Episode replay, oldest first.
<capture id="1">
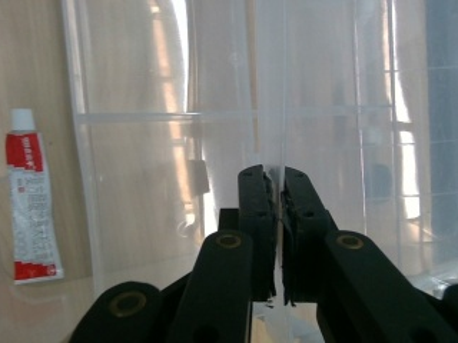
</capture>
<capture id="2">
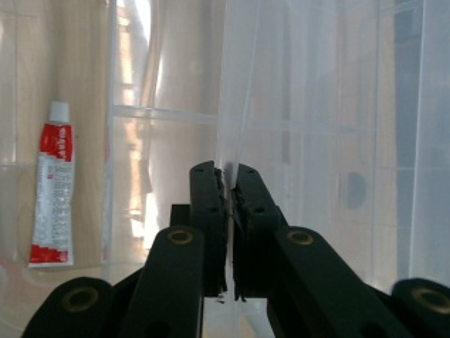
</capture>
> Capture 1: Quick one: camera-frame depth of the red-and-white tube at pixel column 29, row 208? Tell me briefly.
233 mm or so.
